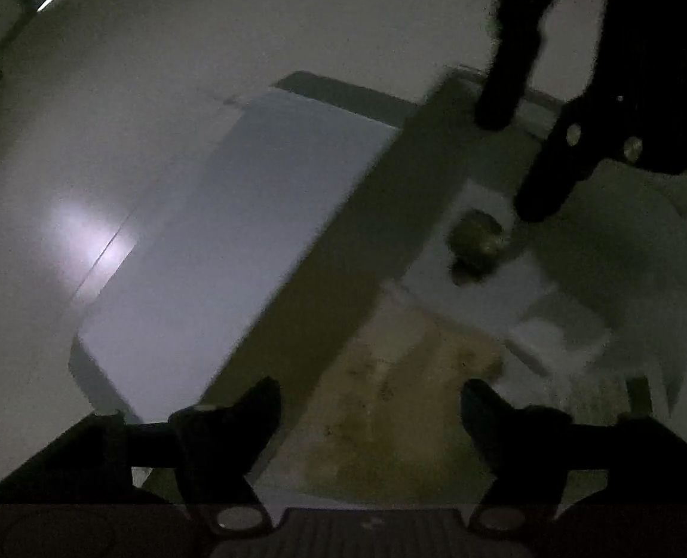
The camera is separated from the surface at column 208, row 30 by 657 millimetres.
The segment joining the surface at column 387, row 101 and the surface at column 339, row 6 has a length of 244 millimetres.
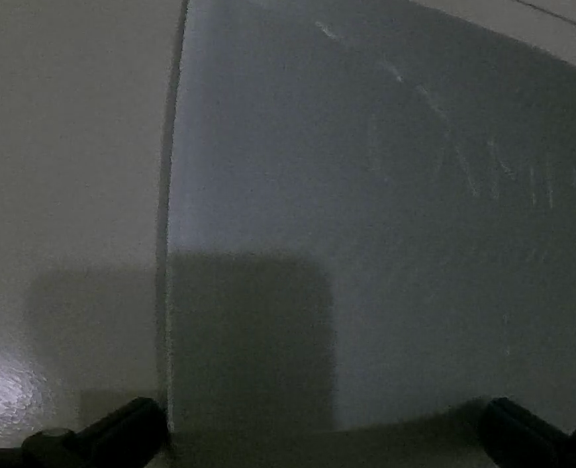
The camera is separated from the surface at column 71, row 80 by 158 millimetres.
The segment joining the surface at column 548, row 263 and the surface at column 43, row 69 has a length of 196 millimetres.
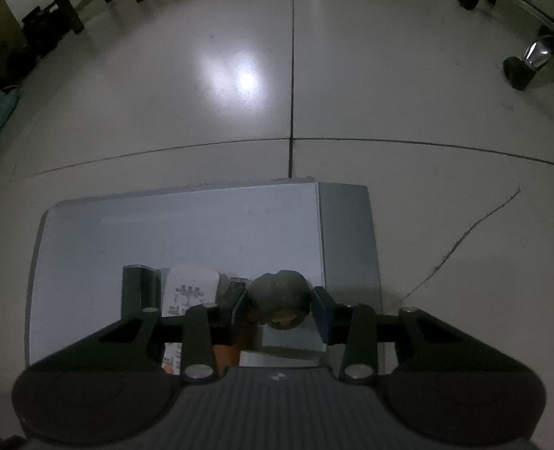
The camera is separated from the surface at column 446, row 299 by 203 millimetres.
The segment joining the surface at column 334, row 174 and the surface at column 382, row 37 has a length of 305 millimetres.
